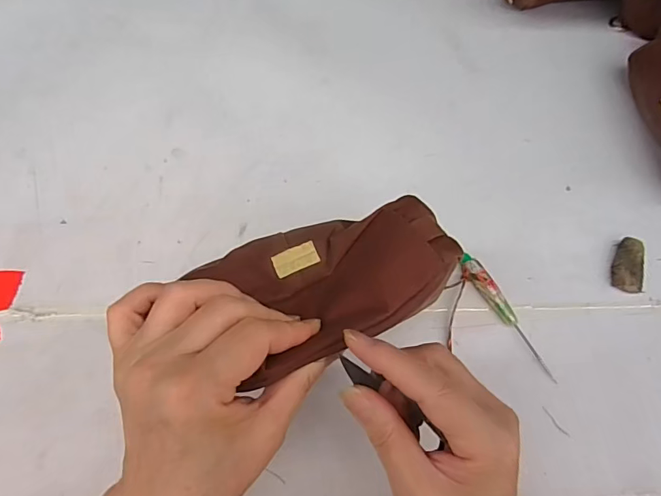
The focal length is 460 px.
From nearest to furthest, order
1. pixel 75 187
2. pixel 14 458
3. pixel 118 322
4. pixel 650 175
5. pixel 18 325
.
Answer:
1. pixel 118 322
2. pixel 14 458
3. pixel 18 325
4. pixel 75 187
5. pixel 650 175

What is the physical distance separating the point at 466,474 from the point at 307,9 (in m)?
0.522

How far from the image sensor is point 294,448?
0.308 metres

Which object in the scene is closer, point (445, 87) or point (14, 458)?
point (14, 458)

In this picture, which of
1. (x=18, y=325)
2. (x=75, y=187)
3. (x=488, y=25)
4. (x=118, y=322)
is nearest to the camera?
(x=118, y=322)

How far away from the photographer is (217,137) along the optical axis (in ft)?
1.470

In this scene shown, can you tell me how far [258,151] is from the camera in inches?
17.50

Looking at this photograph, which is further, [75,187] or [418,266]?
[75,187]

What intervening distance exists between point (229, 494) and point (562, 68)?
0.536m

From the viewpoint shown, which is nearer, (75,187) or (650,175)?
(75,187)

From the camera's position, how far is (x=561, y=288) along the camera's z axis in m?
0.391

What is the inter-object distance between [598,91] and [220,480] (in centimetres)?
52.4

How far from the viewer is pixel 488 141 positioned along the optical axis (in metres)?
0.468

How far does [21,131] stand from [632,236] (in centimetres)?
56.4

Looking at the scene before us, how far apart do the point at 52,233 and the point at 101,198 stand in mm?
49

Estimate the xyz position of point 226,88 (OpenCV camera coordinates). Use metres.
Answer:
(-0.108, -0.166, 0.480)

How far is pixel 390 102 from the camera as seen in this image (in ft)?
1.618

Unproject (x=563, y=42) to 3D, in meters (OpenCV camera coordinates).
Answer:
(0.276, -0.244, 0.548)

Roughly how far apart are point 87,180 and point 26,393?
0.616 feet

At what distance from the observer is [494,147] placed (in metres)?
0.466

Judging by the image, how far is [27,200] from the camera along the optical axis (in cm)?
39.8

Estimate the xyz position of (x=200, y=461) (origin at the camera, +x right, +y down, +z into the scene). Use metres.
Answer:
(-0.055, 0.090, 0.195)

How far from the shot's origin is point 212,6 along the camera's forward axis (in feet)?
1.789
